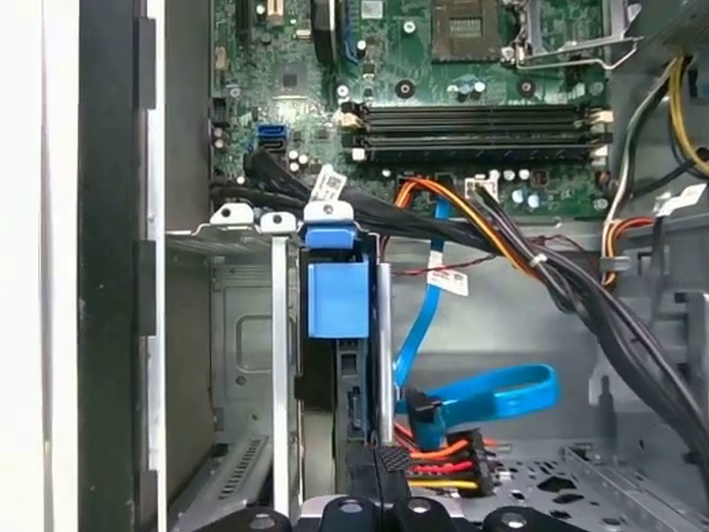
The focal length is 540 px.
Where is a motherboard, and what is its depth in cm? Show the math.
Location: (366, 44)
Edges: (214, 73), (606, 73)
Size in pixels = 606 - 214 = 392 px
True size: about 24.1 cm
Depth = focal length * true size / size in pixels = 540 * 24.1 / 392 = 33.2 cm
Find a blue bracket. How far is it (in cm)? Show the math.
Location: (514, 392)
Edges: (411, 421), (558, 388)
Size in pixels = sqrt((558 - 411)^2 + (421 - 388)^2) = 151 px
True size: about 5.6 cm
Depth = focal length * true size / size in pixels = 540 * 5.6 / 151 = 20.0 cm
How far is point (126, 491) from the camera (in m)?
0.172
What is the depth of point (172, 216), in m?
0.238
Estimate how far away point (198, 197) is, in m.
0.290
